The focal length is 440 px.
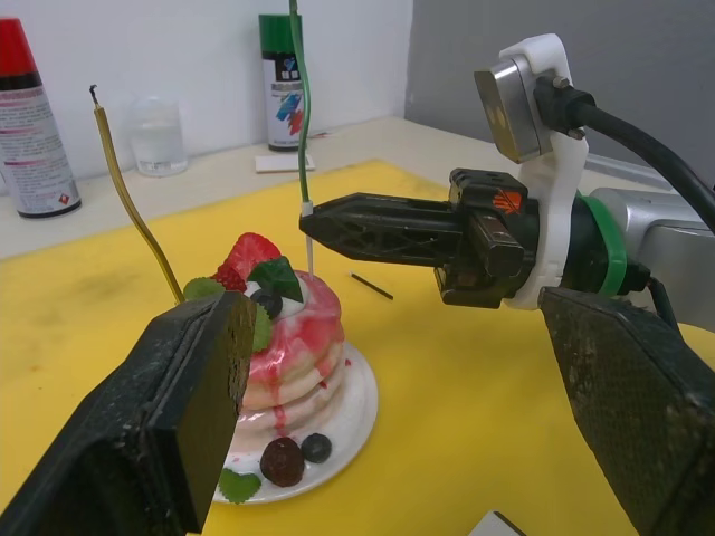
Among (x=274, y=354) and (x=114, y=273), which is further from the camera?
(x=114, y=273)

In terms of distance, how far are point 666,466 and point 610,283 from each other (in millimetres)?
132

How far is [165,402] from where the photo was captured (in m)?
0.059

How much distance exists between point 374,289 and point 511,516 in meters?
0.183

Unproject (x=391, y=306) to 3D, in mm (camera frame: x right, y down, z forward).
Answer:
(24, 24, 325)

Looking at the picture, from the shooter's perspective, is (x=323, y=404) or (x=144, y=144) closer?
(x=323, y=404)

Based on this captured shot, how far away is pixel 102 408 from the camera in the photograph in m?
0.058

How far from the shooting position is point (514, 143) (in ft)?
0.557

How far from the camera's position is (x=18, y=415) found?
242mm

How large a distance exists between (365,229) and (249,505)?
0.438ft

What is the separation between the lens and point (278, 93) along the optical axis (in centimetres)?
64.8

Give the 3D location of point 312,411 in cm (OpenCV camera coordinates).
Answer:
(-2.2, 6.3, 20.5)

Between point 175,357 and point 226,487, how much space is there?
0.147 metres

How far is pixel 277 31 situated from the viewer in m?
0.605

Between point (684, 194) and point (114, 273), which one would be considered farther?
point (114, 273)

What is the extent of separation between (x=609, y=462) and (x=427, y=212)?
0.444 ft

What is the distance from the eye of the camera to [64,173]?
485mm

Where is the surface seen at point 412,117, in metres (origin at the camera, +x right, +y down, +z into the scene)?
(0.115, -0.335, 0.947)

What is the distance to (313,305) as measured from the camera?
0.675 ft

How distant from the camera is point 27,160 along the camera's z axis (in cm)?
45.3

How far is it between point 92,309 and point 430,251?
26.2 centimetres

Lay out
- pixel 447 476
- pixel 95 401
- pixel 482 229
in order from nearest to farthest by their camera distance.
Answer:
pixel 95 401 → pixel 482 229 → pixel 447 476

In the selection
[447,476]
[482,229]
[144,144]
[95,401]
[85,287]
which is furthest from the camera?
[144,144]
